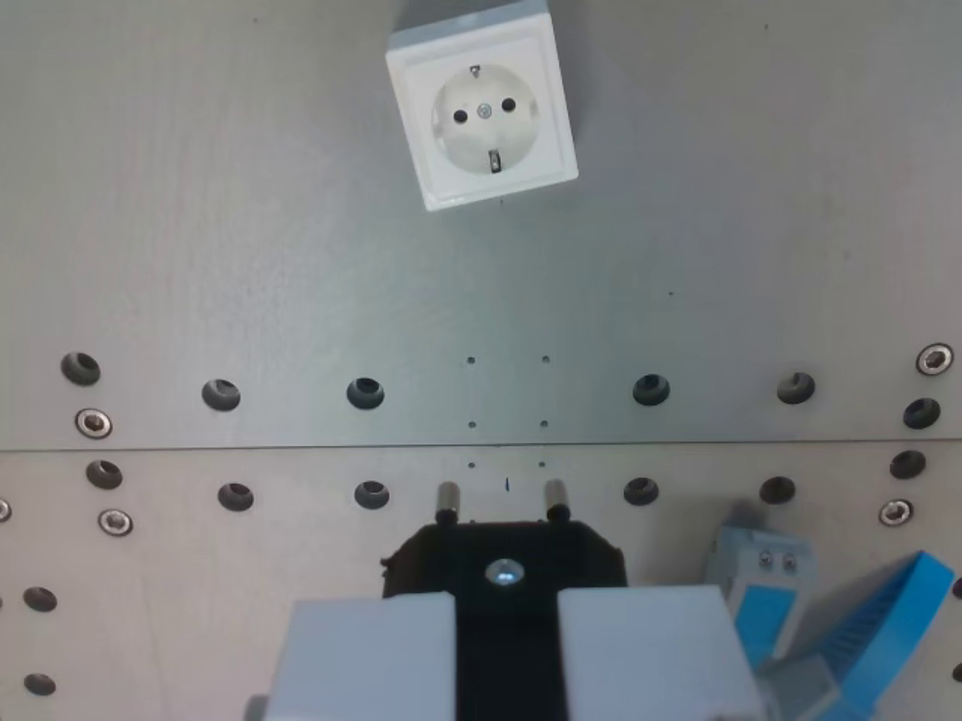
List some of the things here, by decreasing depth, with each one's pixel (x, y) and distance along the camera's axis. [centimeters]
1. blue plastic part: [865, 654]; 49.3 cm
2. blue plastic part: [762, 613]; 46.2 cm
3. white power socket: [481, 96]; 34.6 cm

